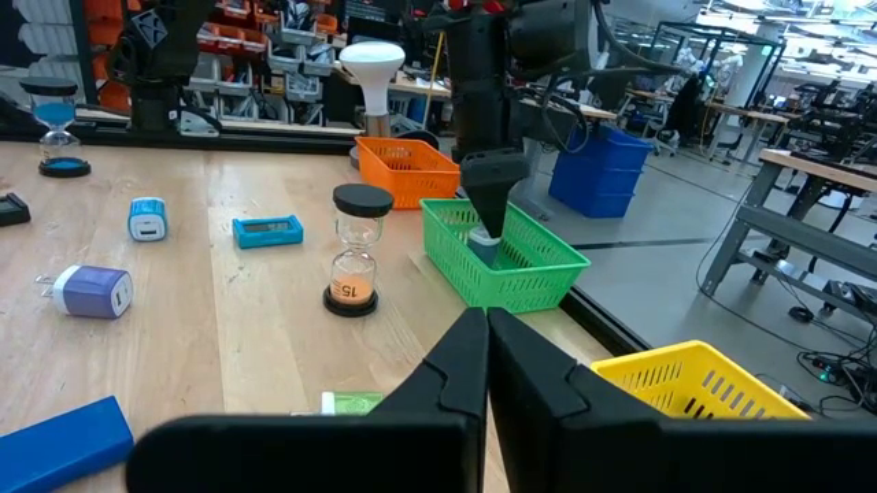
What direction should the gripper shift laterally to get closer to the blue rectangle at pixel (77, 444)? left
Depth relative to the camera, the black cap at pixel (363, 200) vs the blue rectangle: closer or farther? farther
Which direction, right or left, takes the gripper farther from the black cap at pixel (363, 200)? right
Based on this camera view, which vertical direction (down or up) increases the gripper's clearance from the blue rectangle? up
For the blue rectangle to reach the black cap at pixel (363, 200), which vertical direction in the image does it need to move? up
